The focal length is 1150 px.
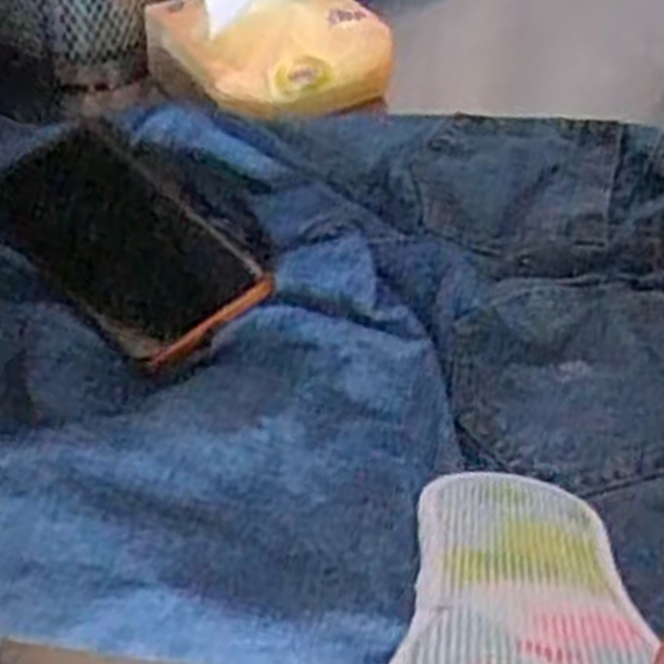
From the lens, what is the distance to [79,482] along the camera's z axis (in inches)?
18.87

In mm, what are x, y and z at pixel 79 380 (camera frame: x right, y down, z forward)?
(-109, 20, 517)

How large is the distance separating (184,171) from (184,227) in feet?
0.138

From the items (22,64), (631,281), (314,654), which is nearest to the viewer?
(314,654)

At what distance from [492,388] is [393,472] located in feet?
0.192

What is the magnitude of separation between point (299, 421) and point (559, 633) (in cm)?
23.7

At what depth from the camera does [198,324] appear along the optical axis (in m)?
0.549

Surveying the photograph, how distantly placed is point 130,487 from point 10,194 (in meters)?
0.176

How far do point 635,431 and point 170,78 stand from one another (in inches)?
12.63

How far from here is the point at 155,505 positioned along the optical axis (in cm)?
48.4

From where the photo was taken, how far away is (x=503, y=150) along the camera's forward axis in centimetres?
65.8

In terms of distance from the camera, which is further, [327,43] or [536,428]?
[327,43]

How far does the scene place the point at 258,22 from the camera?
0.661 metres

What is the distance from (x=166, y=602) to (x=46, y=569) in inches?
1.93

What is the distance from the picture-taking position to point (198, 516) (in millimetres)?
485

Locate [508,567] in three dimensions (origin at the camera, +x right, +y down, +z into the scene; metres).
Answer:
(0.052, 0.069, 0.343)

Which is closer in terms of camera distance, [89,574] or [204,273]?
[89,574]

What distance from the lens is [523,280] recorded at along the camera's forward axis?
0.556m

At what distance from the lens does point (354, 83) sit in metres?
0.677

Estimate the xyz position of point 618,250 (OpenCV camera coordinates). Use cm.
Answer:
(14.7, -4.1, 58.1)

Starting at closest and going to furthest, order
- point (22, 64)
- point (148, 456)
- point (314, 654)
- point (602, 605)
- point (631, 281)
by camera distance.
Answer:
point (602, 605) < point (314, 654) < point (148, 456) < point (631, 281) < point (22, 64)

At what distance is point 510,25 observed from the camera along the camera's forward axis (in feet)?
2.819
